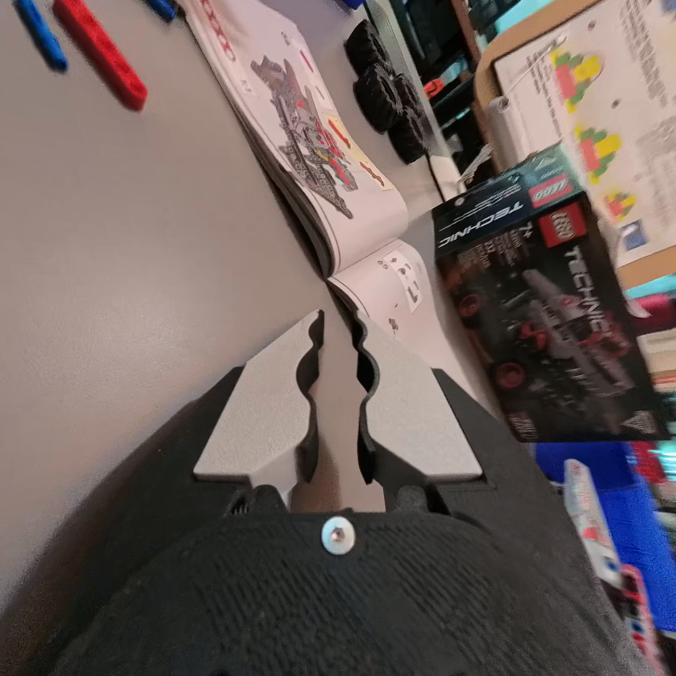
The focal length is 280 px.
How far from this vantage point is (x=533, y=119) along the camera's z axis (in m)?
0.336

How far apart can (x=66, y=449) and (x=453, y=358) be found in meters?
0.293

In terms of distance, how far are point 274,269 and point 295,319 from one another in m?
0.030

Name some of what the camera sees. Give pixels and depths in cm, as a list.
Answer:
- beam (100, 55): 10.9 cm
- pin (40, 35): 9.7 cm

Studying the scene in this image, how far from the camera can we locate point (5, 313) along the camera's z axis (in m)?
0.079

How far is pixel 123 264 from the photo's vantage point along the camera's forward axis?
4.01 inches

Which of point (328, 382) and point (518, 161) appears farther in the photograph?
point (518, 161)

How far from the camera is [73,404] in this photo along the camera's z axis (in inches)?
3.30

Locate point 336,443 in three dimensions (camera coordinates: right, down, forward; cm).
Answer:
(-0.1, 5.6, 15.2)

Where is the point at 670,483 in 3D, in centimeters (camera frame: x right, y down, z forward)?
(475.5, 207.9, 406.0)

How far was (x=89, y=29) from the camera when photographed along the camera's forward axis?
10.7cm

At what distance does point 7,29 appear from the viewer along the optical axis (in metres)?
0.094

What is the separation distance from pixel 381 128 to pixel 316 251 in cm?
23.0

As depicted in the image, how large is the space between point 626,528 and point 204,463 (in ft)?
2.208

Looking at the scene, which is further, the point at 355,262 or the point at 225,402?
the point at 355,262

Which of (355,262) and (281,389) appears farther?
(355,262)

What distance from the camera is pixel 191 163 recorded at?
0.133 metres

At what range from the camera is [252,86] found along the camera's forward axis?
0.175 metres
